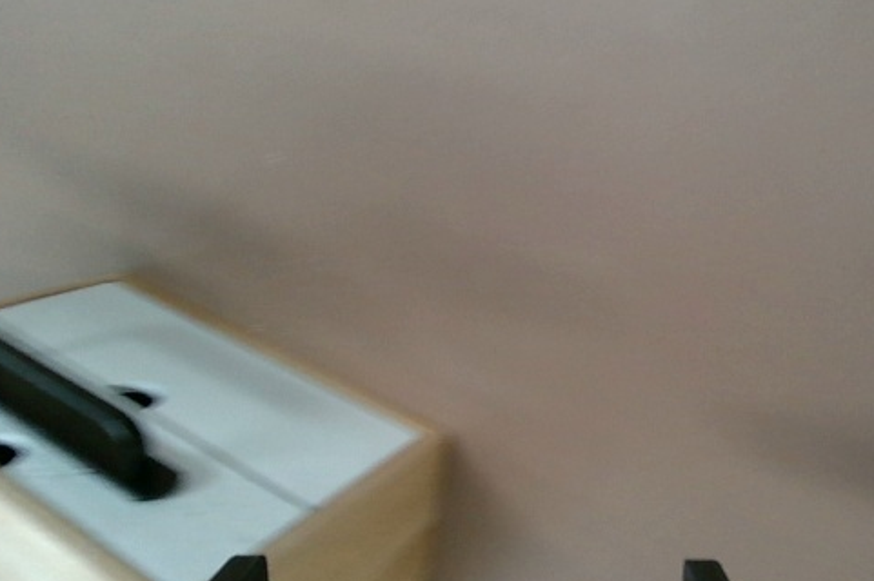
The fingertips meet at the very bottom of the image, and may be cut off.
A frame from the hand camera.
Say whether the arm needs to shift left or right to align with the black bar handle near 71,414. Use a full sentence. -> Measured against the claw, the black bar handle near 71,414 lies left.
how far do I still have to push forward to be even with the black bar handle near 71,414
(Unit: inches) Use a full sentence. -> The fingertips would come level with the black bar handle near 71,414 after a forward move of 8.4 inches.
